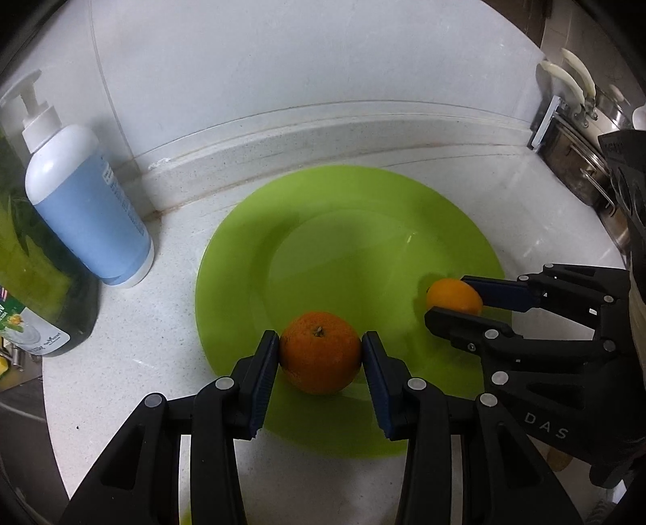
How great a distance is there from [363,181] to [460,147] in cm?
23.0

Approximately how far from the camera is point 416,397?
0.068m

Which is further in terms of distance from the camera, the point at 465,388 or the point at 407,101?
the point at 407,101

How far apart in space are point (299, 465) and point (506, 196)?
357mm

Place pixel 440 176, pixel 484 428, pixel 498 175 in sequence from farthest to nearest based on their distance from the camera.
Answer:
pixel 498 175 → pixel 440 176 → pixel 484 428

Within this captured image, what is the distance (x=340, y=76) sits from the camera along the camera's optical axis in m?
0.182

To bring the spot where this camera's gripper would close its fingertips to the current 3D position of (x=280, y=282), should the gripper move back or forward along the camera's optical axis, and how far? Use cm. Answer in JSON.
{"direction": "forward", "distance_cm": 3.3}

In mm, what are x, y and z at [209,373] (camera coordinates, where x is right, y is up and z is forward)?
(-69, -62, 135)

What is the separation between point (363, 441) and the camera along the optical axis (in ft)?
0.340

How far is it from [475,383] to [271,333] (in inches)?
4.84

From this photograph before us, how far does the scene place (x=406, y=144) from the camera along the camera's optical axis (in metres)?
0.271

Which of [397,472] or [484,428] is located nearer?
[484,428]

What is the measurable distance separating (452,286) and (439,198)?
9.9cm

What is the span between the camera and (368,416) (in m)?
0.114

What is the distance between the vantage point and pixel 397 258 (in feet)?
0.583

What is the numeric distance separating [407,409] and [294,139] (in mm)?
232

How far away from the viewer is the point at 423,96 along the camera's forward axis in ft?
0.751

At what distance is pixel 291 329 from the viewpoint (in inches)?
4.45

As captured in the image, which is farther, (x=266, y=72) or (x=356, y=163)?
(x=356, y=163)

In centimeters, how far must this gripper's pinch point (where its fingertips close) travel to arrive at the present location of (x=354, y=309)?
3.6

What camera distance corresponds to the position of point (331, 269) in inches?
6.73

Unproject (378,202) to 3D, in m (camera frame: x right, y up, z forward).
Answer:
(0.049, 0.061, 0.200)

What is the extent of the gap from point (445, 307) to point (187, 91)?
0.246 metres

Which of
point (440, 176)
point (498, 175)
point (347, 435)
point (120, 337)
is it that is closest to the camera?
point (347, 435)

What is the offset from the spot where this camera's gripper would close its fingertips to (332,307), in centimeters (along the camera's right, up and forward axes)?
(0.8, 1.4, 2.5)

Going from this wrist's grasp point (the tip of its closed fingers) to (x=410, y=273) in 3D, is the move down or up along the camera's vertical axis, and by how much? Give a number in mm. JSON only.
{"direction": "up", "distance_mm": 35}

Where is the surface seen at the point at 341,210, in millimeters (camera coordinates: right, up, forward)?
(18, 53, 199)
